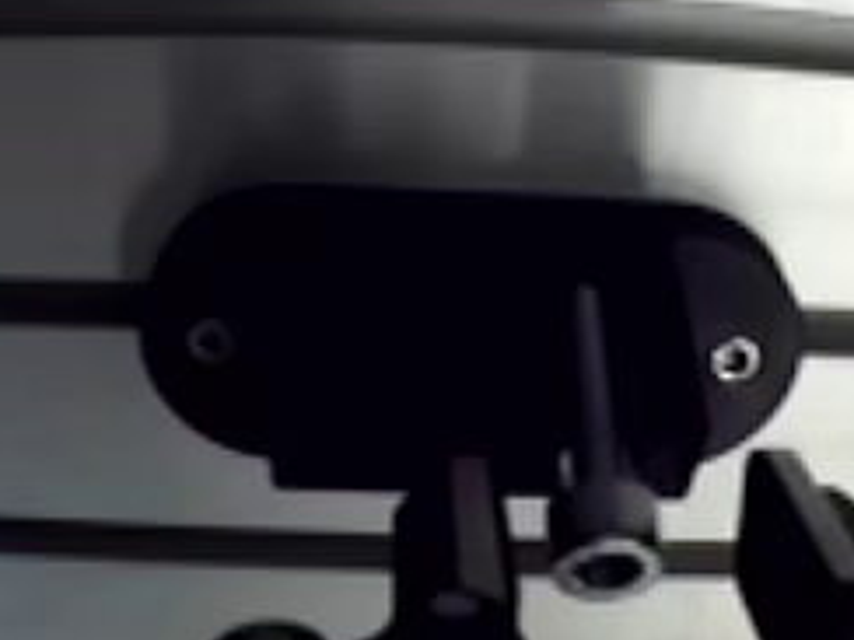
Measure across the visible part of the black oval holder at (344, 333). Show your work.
Physical size ≈ 10.5 cm
Edge pixels: (137, 331), (805, 351)
Size in the image = √((805 − 137)² + (351 − 331)²) = 668 px
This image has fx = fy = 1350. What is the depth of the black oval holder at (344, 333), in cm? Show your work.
Depth = focal length × physical size / size in the image = 1350 × 10.5 / 668 = 21.2 cm
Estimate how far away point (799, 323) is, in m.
0.207
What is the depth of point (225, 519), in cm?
23.7
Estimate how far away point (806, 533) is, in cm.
15.2
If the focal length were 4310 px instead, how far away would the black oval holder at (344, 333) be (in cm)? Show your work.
Depth = focal length × physical size / size in the image = 4310 × 10.5 / 668 = 67.7 cm
